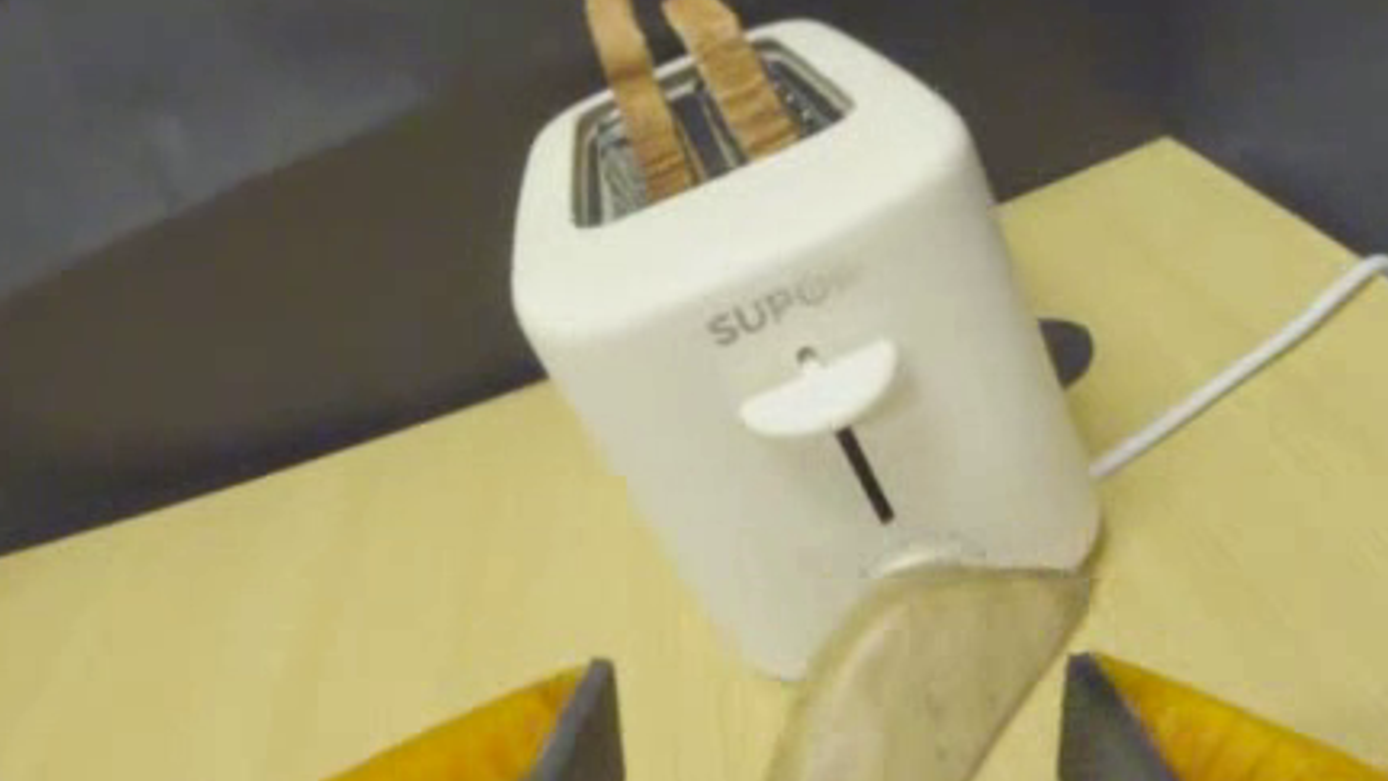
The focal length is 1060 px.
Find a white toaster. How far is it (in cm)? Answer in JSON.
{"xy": [782, 316], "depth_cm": 22.9}
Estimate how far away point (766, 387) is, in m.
0.236
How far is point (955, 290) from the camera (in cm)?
23.5
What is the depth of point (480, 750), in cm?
11.5
